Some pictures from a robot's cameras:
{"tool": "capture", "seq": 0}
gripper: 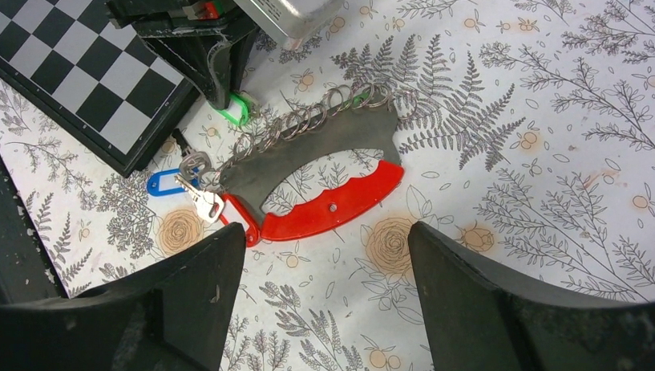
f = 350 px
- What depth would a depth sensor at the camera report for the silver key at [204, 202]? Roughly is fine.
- 28 centimeters
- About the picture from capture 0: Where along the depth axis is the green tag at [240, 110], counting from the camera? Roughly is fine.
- 29 centimeters
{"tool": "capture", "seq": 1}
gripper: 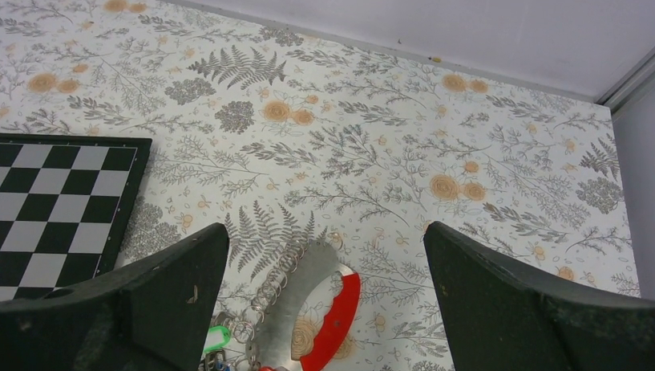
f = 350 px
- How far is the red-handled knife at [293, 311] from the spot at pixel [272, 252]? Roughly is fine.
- 7 centimeters
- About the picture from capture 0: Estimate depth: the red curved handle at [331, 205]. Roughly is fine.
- 26 centimeters
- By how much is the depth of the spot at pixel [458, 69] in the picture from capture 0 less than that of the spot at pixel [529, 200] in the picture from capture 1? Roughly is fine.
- 19 centimeters
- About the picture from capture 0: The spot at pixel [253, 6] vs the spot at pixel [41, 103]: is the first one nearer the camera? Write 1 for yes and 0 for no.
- 1
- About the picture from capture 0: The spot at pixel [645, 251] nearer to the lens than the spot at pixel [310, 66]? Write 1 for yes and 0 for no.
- 1
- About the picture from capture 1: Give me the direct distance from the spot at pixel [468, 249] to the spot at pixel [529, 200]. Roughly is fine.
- 42 centimeters
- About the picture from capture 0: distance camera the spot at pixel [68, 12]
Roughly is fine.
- 34 centimeters
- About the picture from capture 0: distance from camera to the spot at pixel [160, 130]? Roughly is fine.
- 29 centimeters
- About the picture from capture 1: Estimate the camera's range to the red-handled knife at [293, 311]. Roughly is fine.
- 37 centimeters
